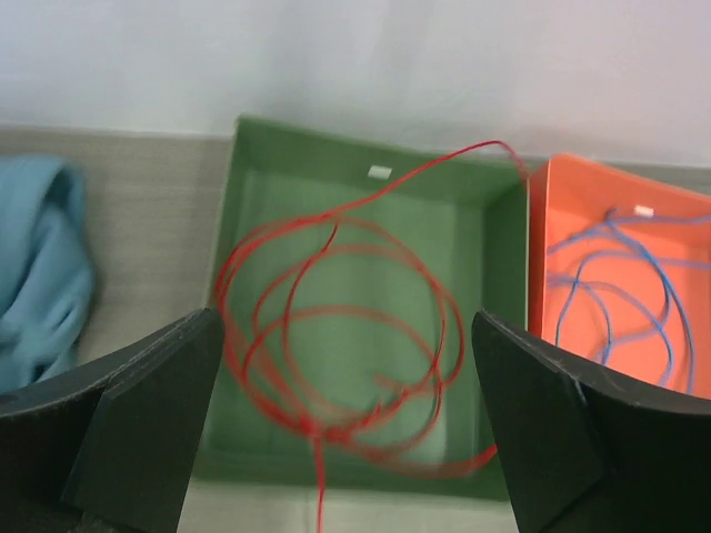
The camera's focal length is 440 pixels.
Checking: how far is the green tray near column 301, row 146 from pixel column 132, row 314?
(a) 15.0 centimeters (b) 22.3 centimeters (c) 10.0 centimeters (d) 6.7 centimeters
a
Distance from camera: which is greater, pixel column 286, row 486 or pixel column 454, row 449?
(a) pixel column 454, row 449 (b) pixel column 286, row 486
a
Measure how far pixel column 486, row 319 and pixel column 423, row 24 are from each other.
(a) 98.0 centimeters (b) 29.5 centimeters (c) 53.7 centimeters (d) 16.2 centimeters
d
What distance separates pixel column 286, row 486 from pixel column 39, row 242?
(a) 18.7 centimeters (b) 10.4 centimeters (c) 33.9 centimeters (d) 61.5 centimeters
a
Camera-wise, pixel column 423, row 24 or pixel column 132, row 314, which is closer?
(a) pixel column 132, row 314 (b) pixel column 423, row 24
b
